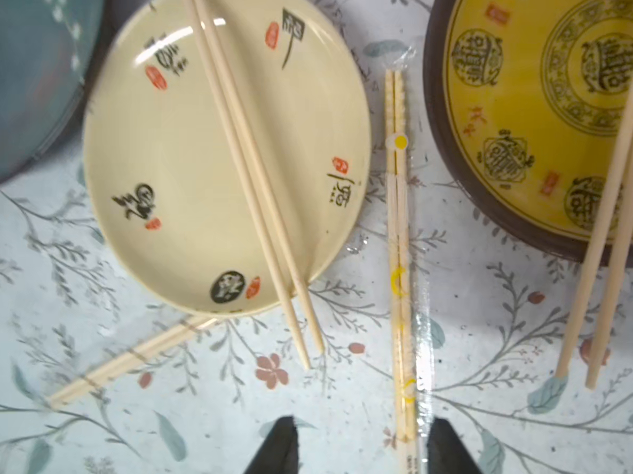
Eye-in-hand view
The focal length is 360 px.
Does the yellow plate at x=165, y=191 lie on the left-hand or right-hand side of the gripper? left
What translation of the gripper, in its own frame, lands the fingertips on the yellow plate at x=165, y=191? left 10.8 cm, then up 2.2 cm, then forward 11.9 cm
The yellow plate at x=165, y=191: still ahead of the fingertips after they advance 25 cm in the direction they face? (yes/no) no
